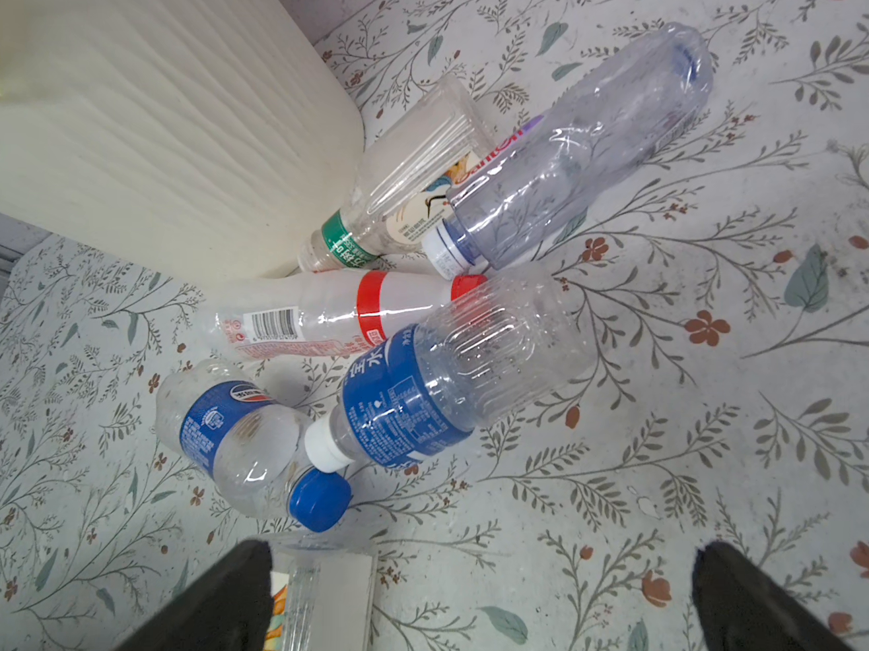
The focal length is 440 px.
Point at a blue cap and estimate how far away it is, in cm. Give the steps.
Pixel: (321, 492)
Edge pixels: (296, 483), (343, 515)
Span in pixels = sqrt((343 - 296)**2 + (515 - 483)**2) = 57 px
True span ~ 3.2 cm
Depth = focal length * true span / span in pixels = 440 * 3.2 / 57 = 24.7 cm
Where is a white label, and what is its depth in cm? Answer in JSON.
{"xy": [269, 327], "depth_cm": 28.6}
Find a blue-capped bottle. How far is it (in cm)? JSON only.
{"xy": [238, 434], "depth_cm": 26.2}
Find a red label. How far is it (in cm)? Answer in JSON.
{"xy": [370, 285], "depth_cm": 27.1}
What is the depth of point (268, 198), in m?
0.324
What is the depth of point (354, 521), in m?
0.271
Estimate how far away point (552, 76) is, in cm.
32.9
